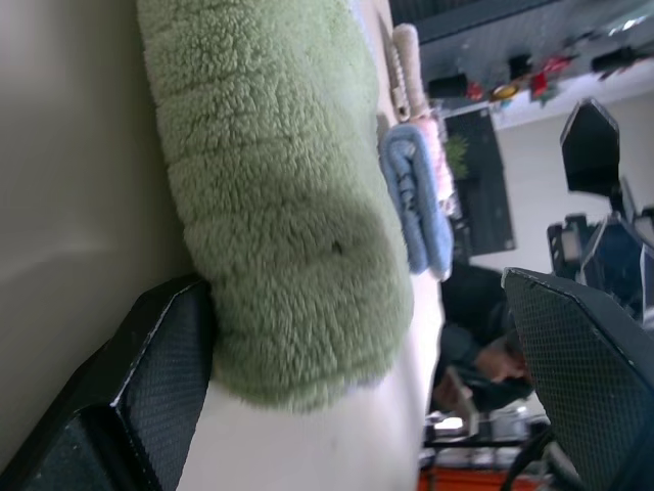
If I'm looking through this camera, how far away is the towel located at (281,205)? Measure in centimetres.
~8.0 centimeters.
In this picture, how far from the camera is the spot at pixel (88,253)? Measure in centimetres.
~6.8 centimeters.
Which one is closer up, the spot at pixel (547,26) or the spot at pixel (106,238)?
The spot at pixel (106,238).
How far away from the viewer does the spot at pixel (271,148) sit? Measure in centimetres.
~7.9 centimeters.
The spot at pixel (75,178) or the spot at pixel (392,178), which one's closer?
The spot at pixel (75,178).
What's the camera's distance to the spot at pixel (288,382)? Measure in centimetres.
~7.8 centimeters.
Please estimate how far the spot at pixel (75,178) lies from the towel located at (281,205). Measure in centimetres.
~3.7 centimeters.
